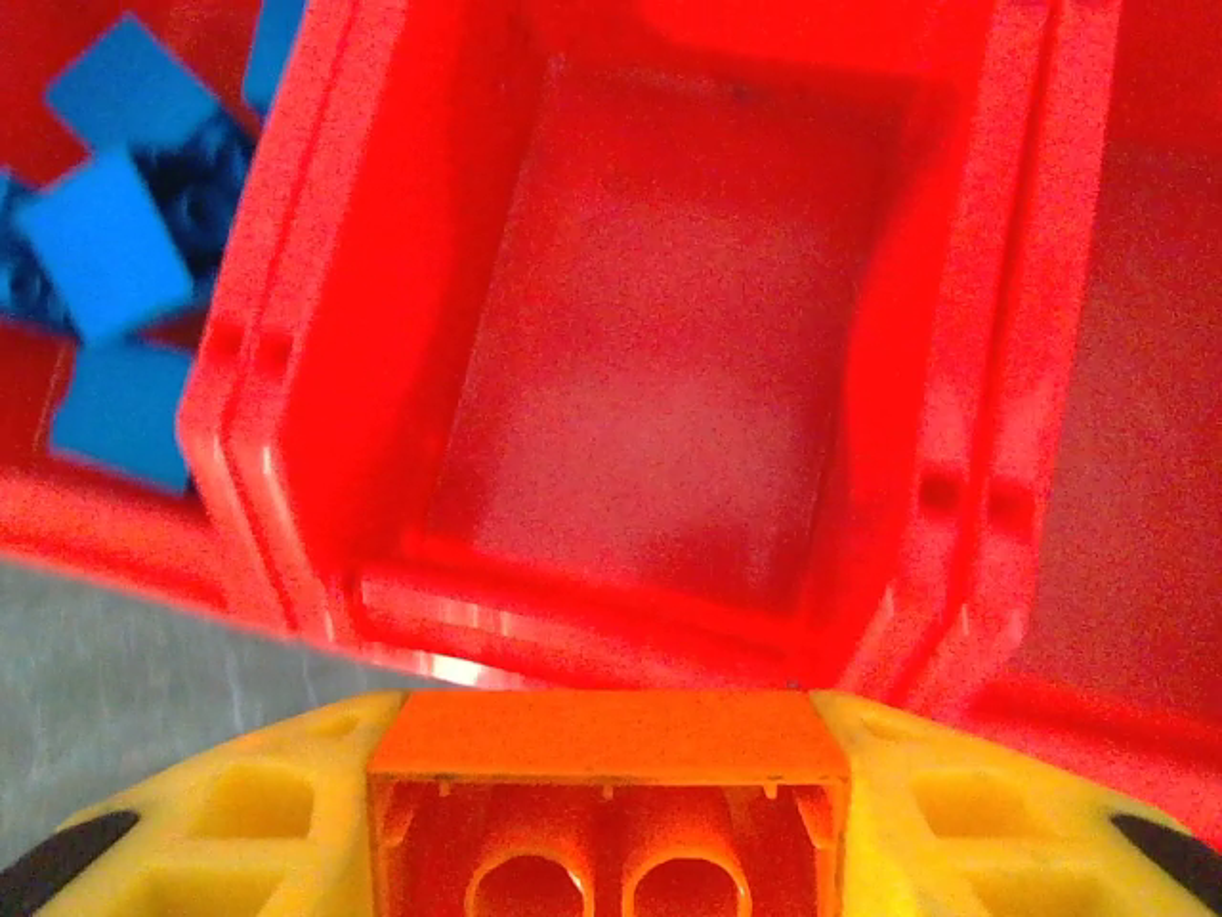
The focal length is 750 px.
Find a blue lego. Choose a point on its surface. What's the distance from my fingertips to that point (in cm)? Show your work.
Where the fingertips would meet: pixel (621, 733), depth ≈ 9.3 cm
Blue lego: pixel (111, 425), depth ≈ 17.7 cm
Forward = object depth - fingertip depth = 17.7 - 9.3 = 8.4 cm
Right of the fingertips ≈ -12.2 cm
Down from the fingertips ≈ -4.2 cm
Straight-line distance = √(forward² + right² + down²) = √(8.4² + (-12.2)² + (-4.2)²) = 15.4 cm
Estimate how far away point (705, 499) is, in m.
0.193
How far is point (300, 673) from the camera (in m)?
0.199
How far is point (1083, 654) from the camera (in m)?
0.180
